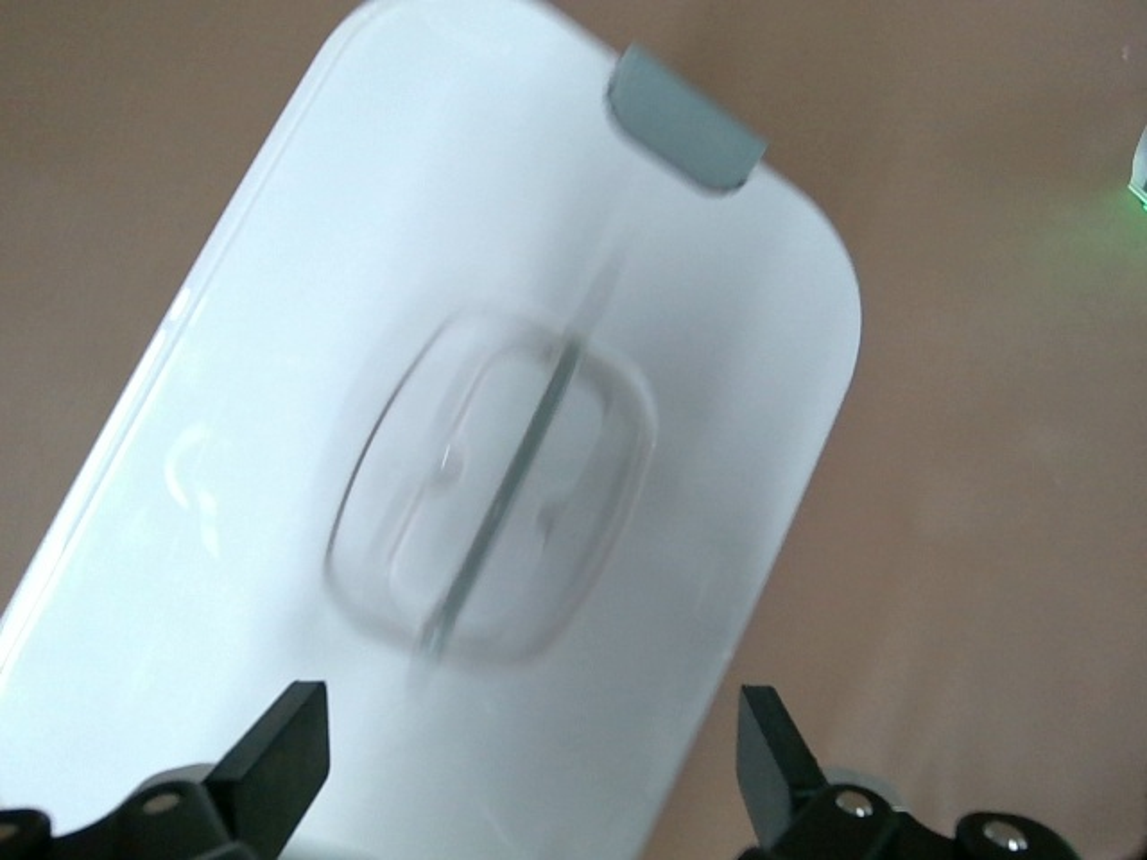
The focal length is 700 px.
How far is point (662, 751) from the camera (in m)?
0.276
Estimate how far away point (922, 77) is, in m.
0.489
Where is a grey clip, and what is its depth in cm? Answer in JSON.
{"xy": [671, 117], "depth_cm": 26.4}
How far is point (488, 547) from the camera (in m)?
0.249
